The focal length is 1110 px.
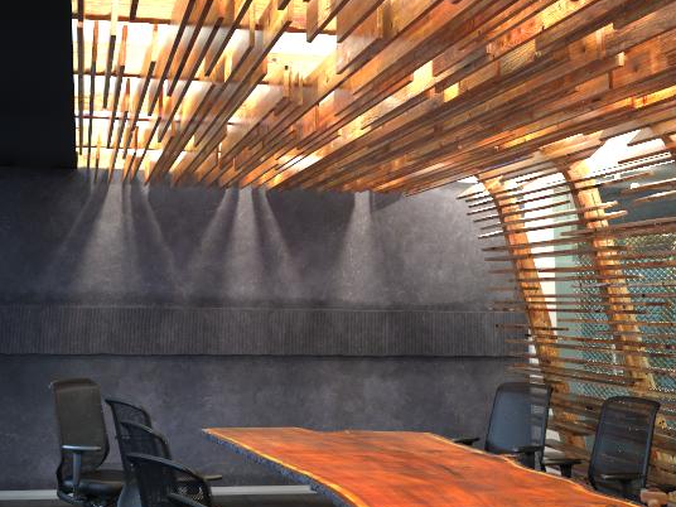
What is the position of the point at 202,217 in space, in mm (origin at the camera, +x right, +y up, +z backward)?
(-1378, 367, -11403)

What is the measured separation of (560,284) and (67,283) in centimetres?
506

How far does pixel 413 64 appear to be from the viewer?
5.31m

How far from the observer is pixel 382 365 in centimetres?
1177

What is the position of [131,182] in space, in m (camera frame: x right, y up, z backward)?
(-2.01, 0.69, -10.85)

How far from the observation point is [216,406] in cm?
1138

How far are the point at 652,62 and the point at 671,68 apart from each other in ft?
0.50

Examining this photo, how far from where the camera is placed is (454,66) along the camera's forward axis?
536 cm

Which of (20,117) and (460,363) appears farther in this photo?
(460,363)

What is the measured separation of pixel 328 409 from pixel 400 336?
1024 millimetres

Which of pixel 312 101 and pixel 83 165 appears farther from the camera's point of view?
pixel 83 165

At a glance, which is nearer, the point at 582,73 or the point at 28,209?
the point at 582,73

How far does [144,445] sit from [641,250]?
19.3 ft

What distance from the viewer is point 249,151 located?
28.8ft

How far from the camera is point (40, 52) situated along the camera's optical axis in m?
5.56

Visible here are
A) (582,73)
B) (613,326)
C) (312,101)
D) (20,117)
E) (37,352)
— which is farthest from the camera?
(37,352)

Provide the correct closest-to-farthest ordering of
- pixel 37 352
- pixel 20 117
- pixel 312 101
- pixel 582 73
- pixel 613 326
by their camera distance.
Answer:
1. pixel 582 73
2. pixel 312 101
3. pixel 20 117
4. pixel 613 326
5. pixel 37 352

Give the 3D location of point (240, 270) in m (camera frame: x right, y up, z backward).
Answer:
(-0.99, -0.16, -11.47)

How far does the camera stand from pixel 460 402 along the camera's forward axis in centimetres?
1193

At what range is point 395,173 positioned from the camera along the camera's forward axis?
10.0m

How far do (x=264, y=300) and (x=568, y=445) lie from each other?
3.26 meters

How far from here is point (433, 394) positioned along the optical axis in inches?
467

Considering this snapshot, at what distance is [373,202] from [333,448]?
4.04m
